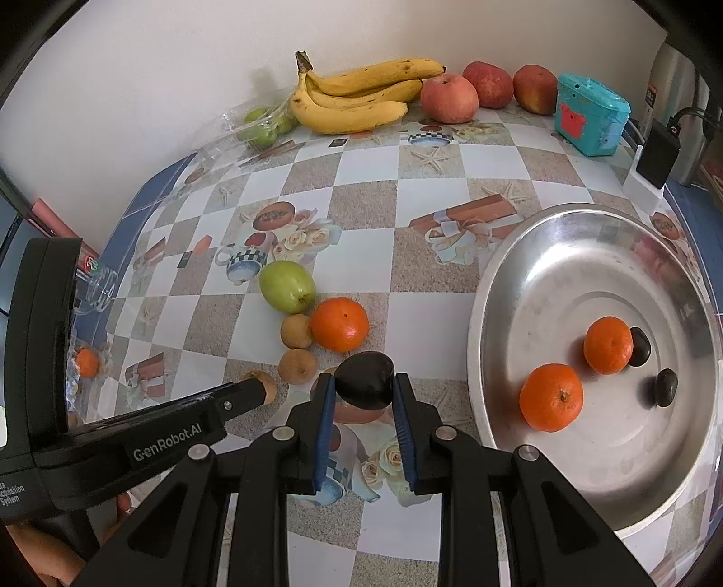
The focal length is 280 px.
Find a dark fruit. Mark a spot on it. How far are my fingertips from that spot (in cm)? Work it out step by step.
Where the fingertips would meet: at (362, 387), depth ≈ 12.9 cm
Dark fruit: at (364, 379), depth ≈ 11.7 cm
Ahead = object depth - fingertip depth = 11.7 - 12.9 = -1.2 cm
Right of the fingertips ≈ 0.1 cm
Down from the fingertips ≈ -0.7 cm
Total distance = √(ahead² + right² + down²) = √((-1.2)² + 0.1² + (-0.7)²) = 1.4 cm
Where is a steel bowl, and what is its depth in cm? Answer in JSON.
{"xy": [565, 226], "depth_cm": 15.6}
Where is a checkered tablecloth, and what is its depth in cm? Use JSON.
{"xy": [429, 289], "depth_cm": 19.2}
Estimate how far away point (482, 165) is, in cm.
22.7
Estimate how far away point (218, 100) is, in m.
0.373
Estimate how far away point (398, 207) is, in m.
0.231
